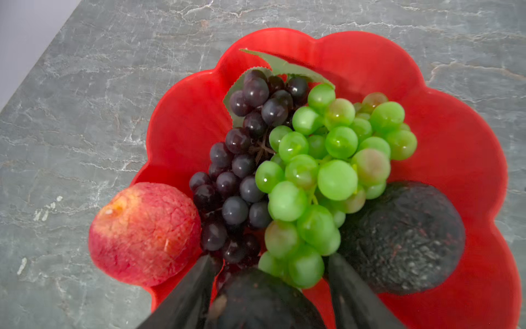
Need to know: does aligning with the red flower-shaped fruit bowl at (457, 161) require a leftward move of the jaws?

no

Can you tell me the distance from the gripper's fingers to the dark avocado at (404, 237)? Roughly is fine. Tell me briefly.

Looks like 8 cm.

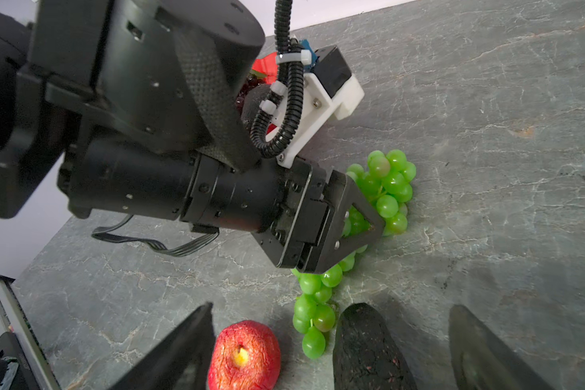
Need to know: does aligning with the small red apple require a leftward move of the jaws?

yes

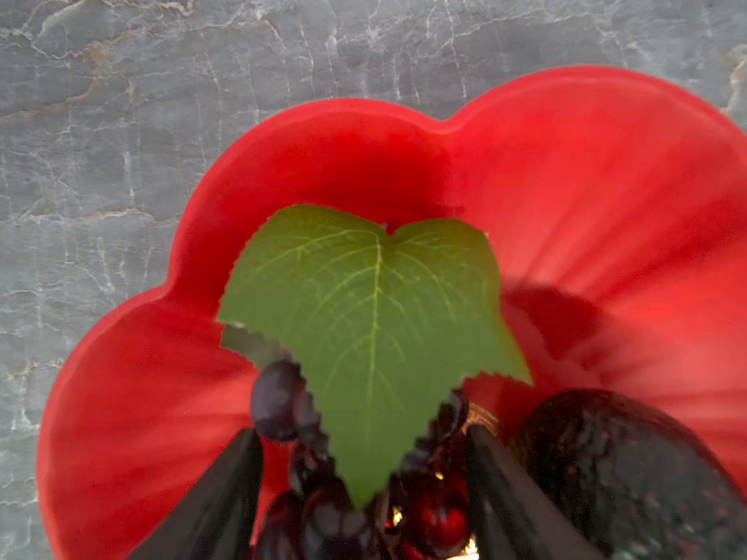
Need to know: does aligning with the dark pebbly avocado require a leftward move of the jaws?

no

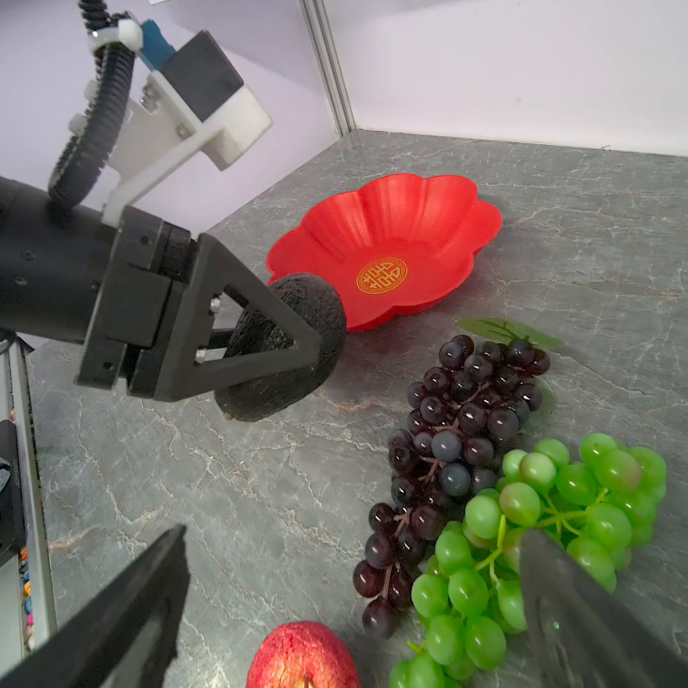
Need to know: does aligning with the small red apple require a leftward move of the jaws?

yes

